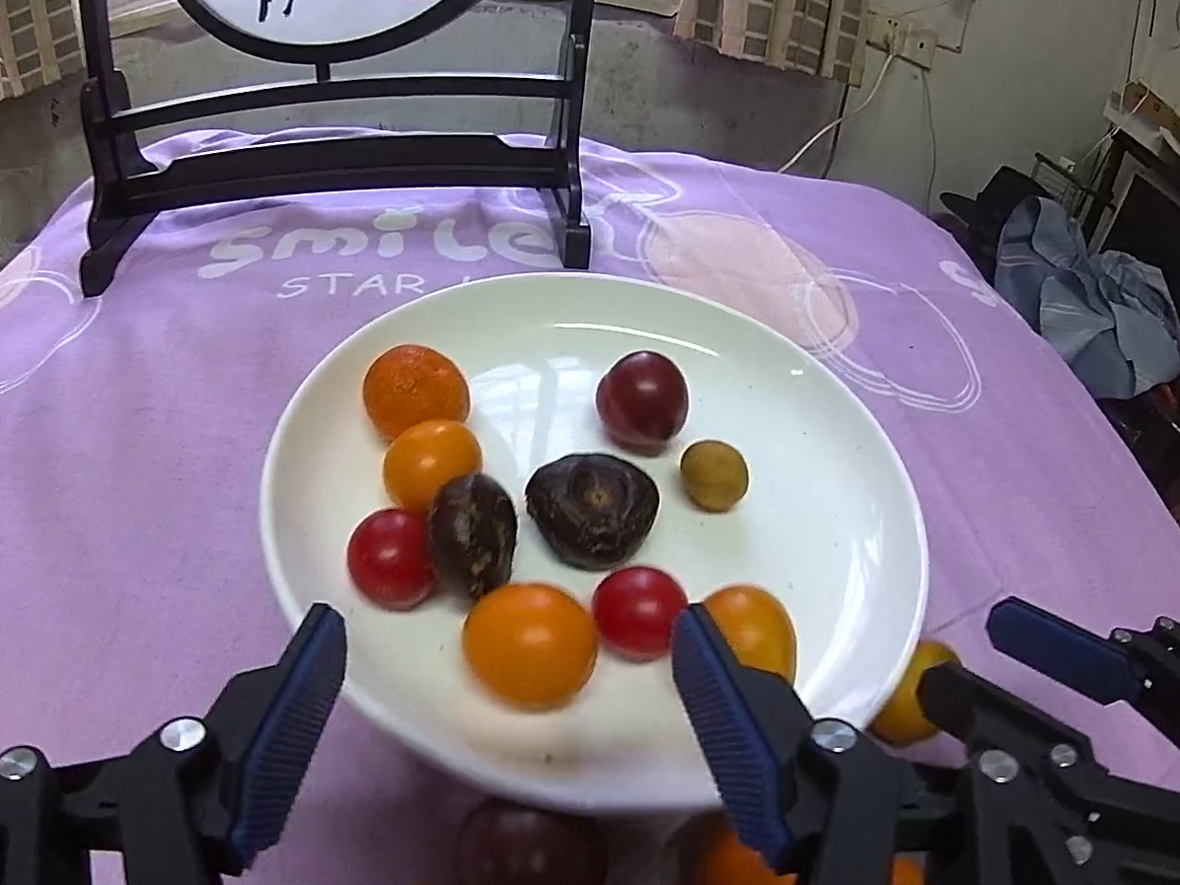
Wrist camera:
If I pad the canvas so the dark wooden screen stand located at (x=339, y=181) ends up centred, which side needs no padding, left or right?
Answer:
right
The arm nudges the tangerine located at (x=415, y=393) directly toward the dark red plum. In which image direction does the tangerine located at (x=415, y=393) move, right or left?
Answer:
right
Viewed upside down, would the orange tomato located at (x=529, y=644) look lower in the photo than the dark red plum?
Answer:
no
